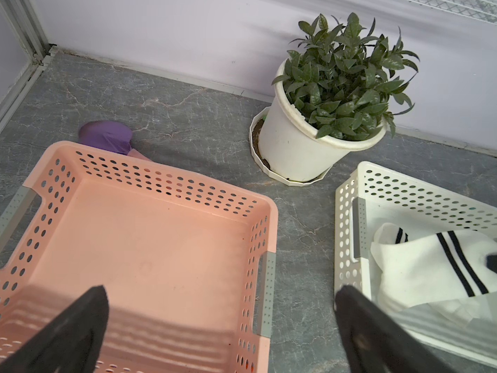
Operator: alignment move for the potted plant, in cm? Roughly is fine. Use a full sentence.
Robot: Getting the TCP in line with the potted plant takes 16 cm to the right and 4 cm up.
Operator: Could you estimate how far the plant pot at [298, 156] is from the fingertips of the gripper, in cm? Roughly is fine. Use a full sentence.
Robot: The Euclidean distance from the gripper fingertips to the plant pot at [298, 156] is 30 cm.
Operator: Is the fingertip distance to the pink basket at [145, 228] shorter than 10 cm? (yes/no)
Robot: no
Operator: Quick check: fingertips to the potted plant, along the approach axis, how far, in cm? Roughly is fine. Use a full sentence.
Robot: In the gripper's forward direction, the gap from the tips to the potted plant measures 27 cm.
